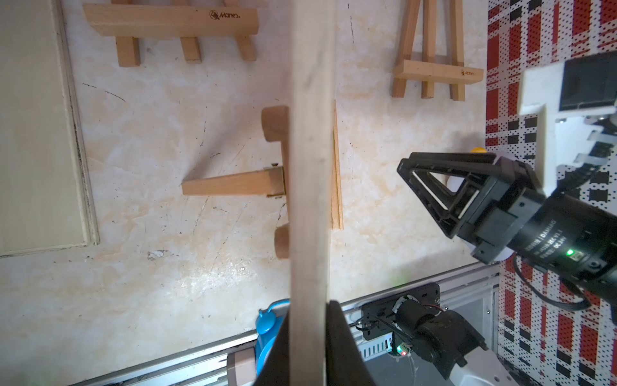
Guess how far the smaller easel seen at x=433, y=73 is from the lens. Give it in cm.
Approx. 39.3 centimetres

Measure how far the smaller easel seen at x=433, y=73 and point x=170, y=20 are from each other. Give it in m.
Approx. 0.415 metres

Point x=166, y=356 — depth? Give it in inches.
Approx. 13.4 inches

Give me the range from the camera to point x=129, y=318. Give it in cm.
Approx. 31.9 centimetres

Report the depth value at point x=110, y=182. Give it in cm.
Approx. 29.8 centimetres

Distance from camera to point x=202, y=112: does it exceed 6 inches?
Yes

